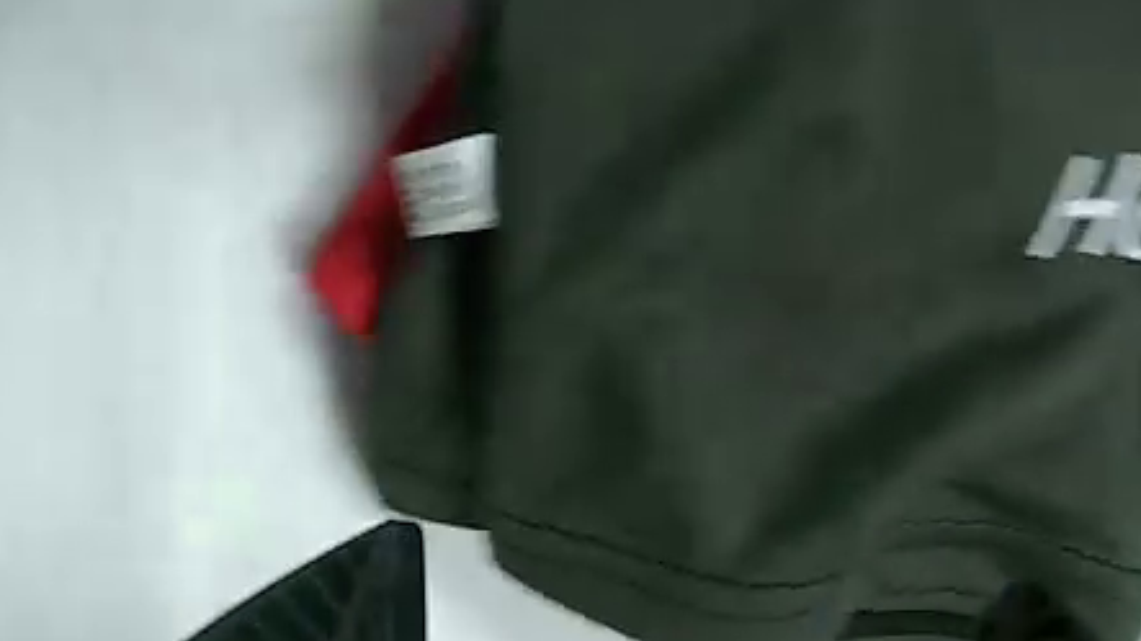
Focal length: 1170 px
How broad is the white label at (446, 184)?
0.6 inches.

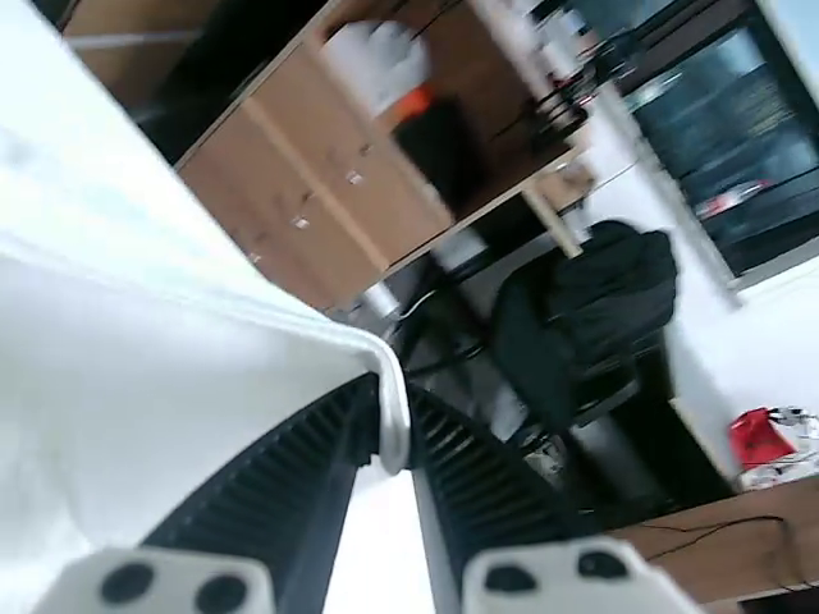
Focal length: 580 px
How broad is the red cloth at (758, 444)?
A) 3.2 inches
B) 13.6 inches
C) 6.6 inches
C

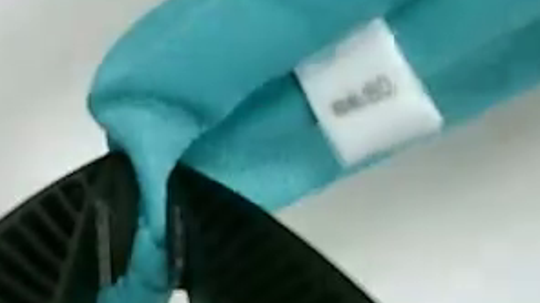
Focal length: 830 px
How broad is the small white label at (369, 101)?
0.7 inches.

